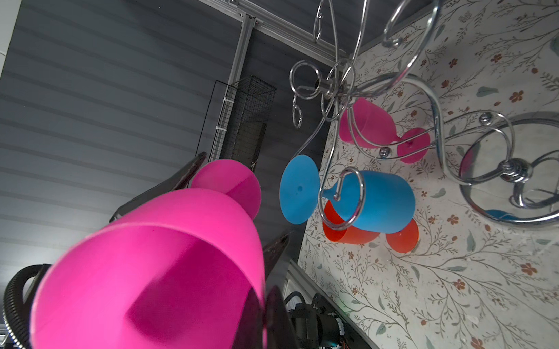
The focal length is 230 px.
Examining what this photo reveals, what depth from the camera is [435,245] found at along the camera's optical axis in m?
0.425

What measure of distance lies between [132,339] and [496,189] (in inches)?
17.96

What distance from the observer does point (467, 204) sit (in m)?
0.396

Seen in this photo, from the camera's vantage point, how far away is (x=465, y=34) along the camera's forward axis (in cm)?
45.9

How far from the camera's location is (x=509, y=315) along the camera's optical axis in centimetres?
32.3

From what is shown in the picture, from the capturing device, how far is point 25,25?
0.547m

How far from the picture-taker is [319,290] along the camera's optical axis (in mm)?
688

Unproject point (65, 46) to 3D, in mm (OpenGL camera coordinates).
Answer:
(-582, 325, -581)

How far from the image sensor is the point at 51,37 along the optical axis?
56.8 cm

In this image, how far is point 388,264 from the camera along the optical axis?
498mm

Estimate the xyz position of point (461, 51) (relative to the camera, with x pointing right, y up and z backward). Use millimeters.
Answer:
(353, 224, -460)

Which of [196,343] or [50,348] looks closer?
[50,348]

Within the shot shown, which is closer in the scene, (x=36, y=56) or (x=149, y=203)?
(x=149, y=203)

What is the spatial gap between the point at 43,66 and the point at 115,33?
0.654ft

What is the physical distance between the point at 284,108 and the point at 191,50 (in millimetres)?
351

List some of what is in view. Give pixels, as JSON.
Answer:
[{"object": "blue glass", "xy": [374, 200]}, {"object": "chrome wine glass rack", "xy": [530, 169]}]

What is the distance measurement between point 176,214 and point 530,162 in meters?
0.452
